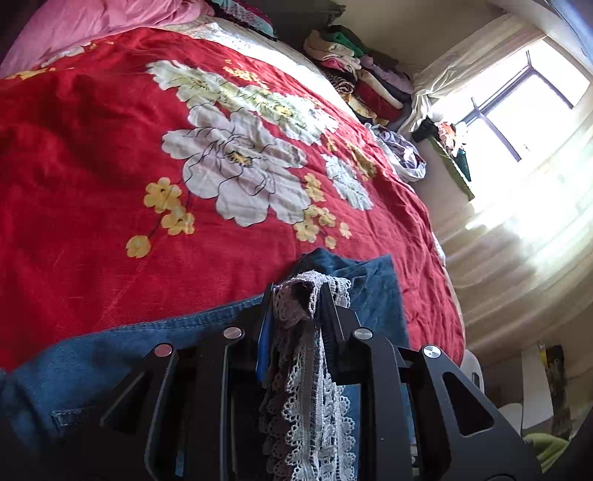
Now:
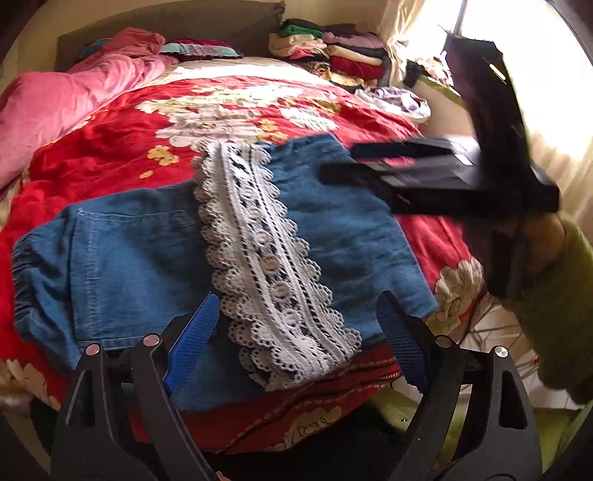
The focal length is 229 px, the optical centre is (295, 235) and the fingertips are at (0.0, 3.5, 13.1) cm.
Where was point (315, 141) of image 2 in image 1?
[382, 271]
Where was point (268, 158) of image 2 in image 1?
[348, 304]
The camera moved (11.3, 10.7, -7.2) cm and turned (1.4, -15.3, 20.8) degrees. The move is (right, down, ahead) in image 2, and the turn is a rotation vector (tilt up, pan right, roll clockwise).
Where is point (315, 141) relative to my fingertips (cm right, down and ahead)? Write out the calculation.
In image 1: (382, 271)
Lens distortion: small
With the camera's turn undone = (382, 271) rotated by (-1.4, 15.3, -20.8) degrees = (471, 232)
Disparity in x = 471 - 315 = 156 px
Pixels from centre = 471 - 295 = 176 px
Depth = (focal length * move right - pixels from centre * move ahead) / disparity = (229 * 11.3 - 176 * (-7.2)) / 156 = (2587.7 - (-1267.2)) / 156 = 3854.9 / 156 = 24.7 cm
Right of the camera ~ 2.3 cm
Down from the camera ~ -10.9 cm
Offset = (right, down, depth) - fingertips = (2.3, -10.9, 24.7) - (0.0, 3.5, 13.1) = (2.3, -14.4, 11.6) cm
Between the fingers? no
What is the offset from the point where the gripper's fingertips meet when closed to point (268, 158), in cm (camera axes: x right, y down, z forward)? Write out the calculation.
In image 1: (348, 304)
Lens distortion: small
With the camera's turn undone = (348, 304) rotated by (-1.4, 15.3, -20.8) degrees = (444, 280)
Disparity in x = 444 - 268 = 176 px
Pixels from centre = 444 - 295 = 149 px
Depth = (focal length * move right - pixels from centre * move ahead) / disparity = (229 * 11.3 - 149 * (-7.2)) / 176 = (2587.7 - (-1072.8)) / 176 = 3660.5 / 176 = 20.8 cm
Right of the camera ~ -2.6 cm
Down from the camera ~ -7.4 cm
Offset = (right, down, depth) - fingertips = (-2.6, -7.4, 20.8) - (0.0, 3.5, 13.1) = (-2.6, -10.9, 7.7) cm
Between the fingers? no
